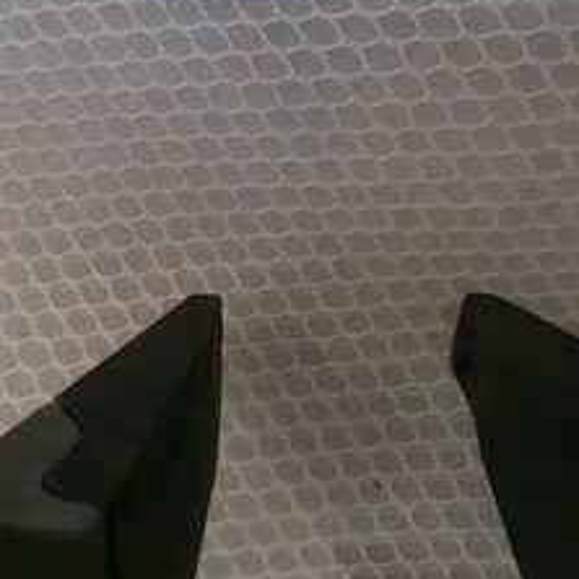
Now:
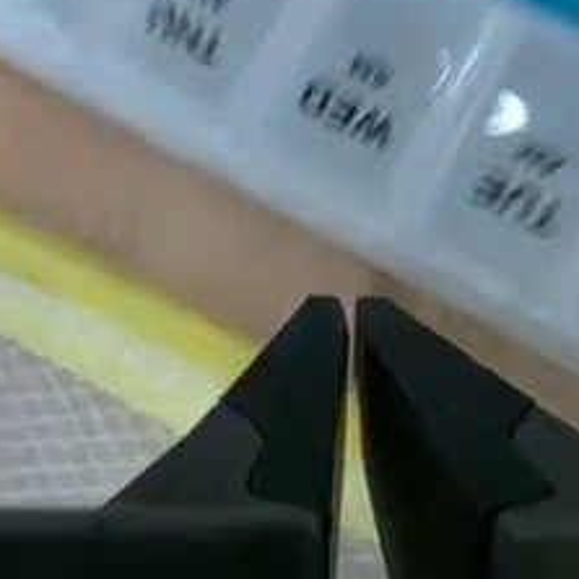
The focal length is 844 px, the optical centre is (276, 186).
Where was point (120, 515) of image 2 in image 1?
on the gripper
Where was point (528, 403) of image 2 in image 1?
on the gripper
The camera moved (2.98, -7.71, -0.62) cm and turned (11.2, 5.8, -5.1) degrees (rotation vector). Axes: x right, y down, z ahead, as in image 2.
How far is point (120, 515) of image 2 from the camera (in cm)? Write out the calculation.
In image 1: it moves with the camera, so can't triangulate
Depth by eye ~ 3.5 cm
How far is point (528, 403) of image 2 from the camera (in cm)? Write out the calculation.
In image 1: it moves with the camera, so can't triangulate
Depth by eye ~ 7.4 cm
